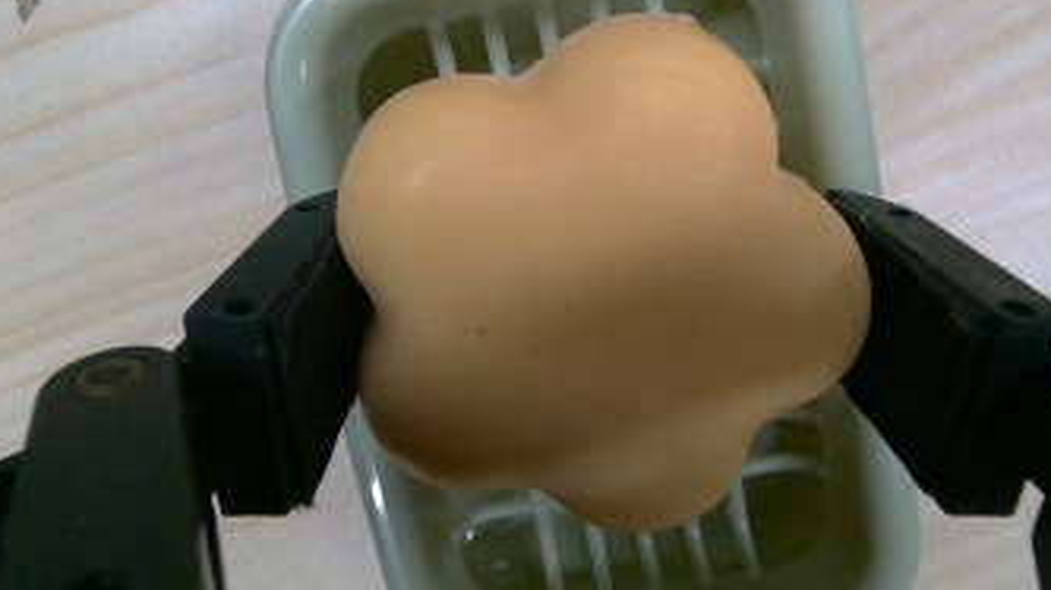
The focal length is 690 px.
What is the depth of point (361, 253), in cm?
7.7
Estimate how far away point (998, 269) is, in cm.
7.7
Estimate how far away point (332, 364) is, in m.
0.079
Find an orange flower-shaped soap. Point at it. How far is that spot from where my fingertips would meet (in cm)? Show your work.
Where the fingertips would meet: at (614, 276), depth ≈ 11.2 cm
Orange flower-shaped soap: at (613, 276), depth ≈ 7.2 cm
Forward = object depth - fingertip depth = 7.2 - 11.2 = -4.0 cm
Right of the fingertips ≈ -0.4 cm
Down from the fingertips ≈ -0.2 cm
Straight-line distance = √(forward² + right² + down²) = √((-4.0)² + (-0.4)² + (-0.2)²) = 4.0 cm
